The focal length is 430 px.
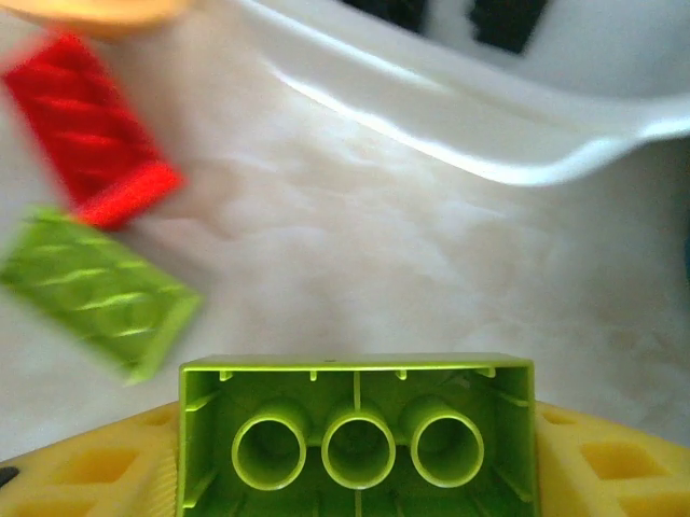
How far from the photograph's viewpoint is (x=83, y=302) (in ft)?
0.442

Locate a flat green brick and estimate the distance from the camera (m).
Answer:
(98, 291), 0.135 m

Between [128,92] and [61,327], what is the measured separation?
91mm

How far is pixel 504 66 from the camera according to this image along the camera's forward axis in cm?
14.9

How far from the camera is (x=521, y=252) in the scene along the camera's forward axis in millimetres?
140

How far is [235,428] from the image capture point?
8.6cm

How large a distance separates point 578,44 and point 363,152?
0.085 meters

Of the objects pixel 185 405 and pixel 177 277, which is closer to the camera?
pixel 185 405

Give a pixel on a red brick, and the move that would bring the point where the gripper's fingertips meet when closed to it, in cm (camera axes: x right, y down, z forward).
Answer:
(92, 129), offset (-8.3, -7.9, 4.4)

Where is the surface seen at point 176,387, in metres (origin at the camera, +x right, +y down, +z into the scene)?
(-0.056, 0.041, 0.139)

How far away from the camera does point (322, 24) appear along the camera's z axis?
8.9 centimetres

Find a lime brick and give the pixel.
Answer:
(356, 425)

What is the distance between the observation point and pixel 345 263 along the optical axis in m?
0.143

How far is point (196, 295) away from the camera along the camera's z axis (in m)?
0.133

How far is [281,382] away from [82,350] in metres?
0.095

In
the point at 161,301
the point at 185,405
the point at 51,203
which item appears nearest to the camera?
the point at 185,405

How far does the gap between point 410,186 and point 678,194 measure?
8.9 cm

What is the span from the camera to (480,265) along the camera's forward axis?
140 millimetres

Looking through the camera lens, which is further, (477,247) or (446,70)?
(477,247)

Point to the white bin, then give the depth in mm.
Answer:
(518, 129), 97 mm

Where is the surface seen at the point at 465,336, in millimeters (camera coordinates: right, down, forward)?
(38, 24, 136)
